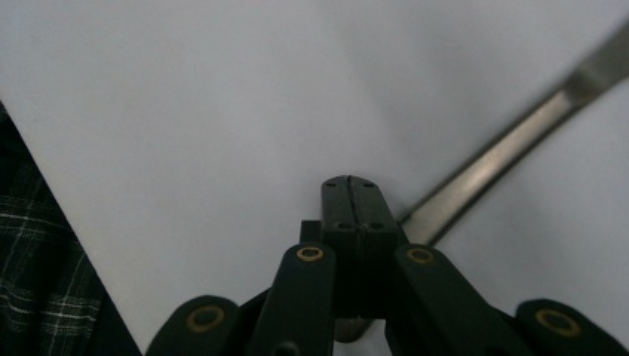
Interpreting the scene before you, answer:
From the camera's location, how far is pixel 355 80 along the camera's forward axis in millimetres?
109

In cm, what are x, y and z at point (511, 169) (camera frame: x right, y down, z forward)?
(6.4, -0.3, 10.4)

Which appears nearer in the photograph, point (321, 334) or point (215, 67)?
point (321, 334)

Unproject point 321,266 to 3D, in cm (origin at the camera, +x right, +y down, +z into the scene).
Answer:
(0.1, 1.8, 6.6)

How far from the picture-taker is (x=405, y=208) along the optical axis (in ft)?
0.32

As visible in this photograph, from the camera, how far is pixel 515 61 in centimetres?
10.5

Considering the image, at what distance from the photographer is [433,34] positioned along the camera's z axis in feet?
0.35

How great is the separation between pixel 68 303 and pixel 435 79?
9.48 inches

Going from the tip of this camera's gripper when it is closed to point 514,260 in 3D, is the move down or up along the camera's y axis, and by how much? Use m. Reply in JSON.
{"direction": "down", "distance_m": 0.020}

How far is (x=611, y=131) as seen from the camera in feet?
0.34

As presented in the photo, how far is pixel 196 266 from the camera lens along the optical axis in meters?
0.11

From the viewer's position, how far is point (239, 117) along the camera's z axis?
11.1 cm

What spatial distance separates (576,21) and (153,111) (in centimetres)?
14.5

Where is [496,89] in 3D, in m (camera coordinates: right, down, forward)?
(0.060, -0.029, 0.105)

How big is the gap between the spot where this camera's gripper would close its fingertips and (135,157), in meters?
0.07

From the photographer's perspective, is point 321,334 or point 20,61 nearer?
point 321,334

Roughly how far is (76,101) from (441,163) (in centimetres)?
13.0

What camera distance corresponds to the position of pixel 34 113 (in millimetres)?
116

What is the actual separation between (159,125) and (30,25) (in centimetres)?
6.2

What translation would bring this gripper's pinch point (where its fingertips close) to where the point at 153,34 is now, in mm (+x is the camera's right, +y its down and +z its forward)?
(-66, -58, 2)

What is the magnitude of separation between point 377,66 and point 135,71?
85 millimetres

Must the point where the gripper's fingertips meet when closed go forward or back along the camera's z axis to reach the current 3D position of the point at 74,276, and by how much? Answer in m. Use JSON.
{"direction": "forward", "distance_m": 0.091}

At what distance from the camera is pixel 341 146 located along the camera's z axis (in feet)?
0.35

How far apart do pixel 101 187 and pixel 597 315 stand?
0.17 meters

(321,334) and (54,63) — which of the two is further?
(54,63)
